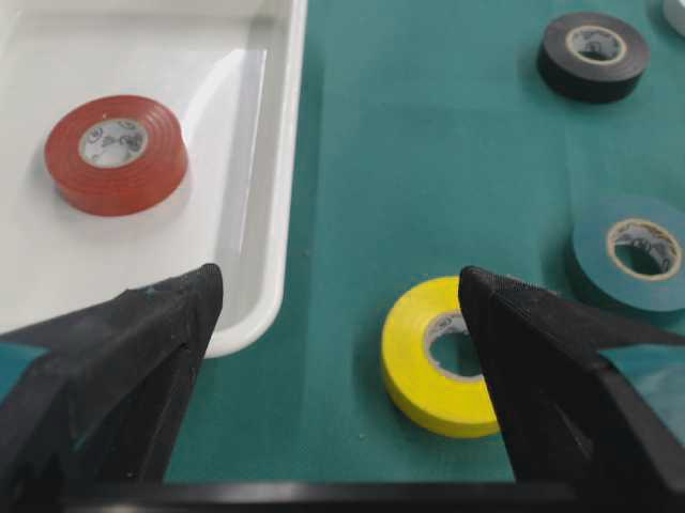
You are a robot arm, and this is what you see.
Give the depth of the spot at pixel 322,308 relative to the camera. 343 millimetres.
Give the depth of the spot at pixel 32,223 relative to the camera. 367 millimetres.
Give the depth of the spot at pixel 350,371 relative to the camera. 325 millimetres.
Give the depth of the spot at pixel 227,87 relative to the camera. 428 millimetres.
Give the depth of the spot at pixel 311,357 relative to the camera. 328 millimetres.
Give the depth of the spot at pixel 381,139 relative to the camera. 407 millimetres.
